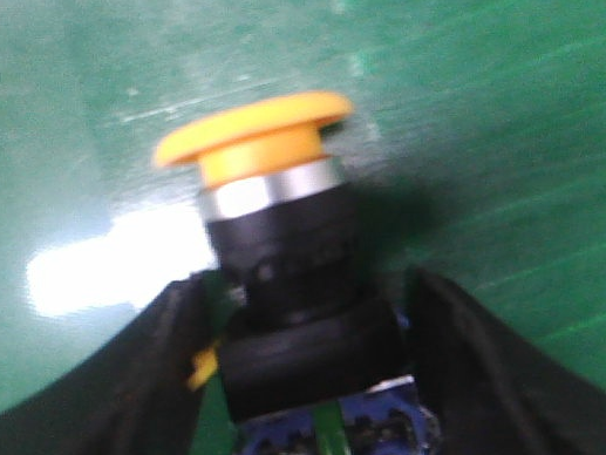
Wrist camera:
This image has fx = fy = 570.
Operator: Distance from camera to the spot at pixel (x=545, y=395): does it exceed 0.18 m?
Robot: no
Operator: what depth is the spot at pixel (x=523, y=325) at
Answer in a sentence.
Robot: The camera's distance to the spot at pixel (x=523, y=325) comes out to 0.139 m.
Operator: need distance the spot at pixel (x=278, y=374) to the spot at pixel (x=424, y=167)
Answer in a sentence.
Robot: Going straight from the spot at pixel (x=278, y=374) to the spot at pixel (x=424, y=167) covers 0.062 m.
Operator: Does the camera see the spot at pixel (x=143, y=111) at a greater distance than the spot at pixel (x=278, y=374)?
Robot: yes
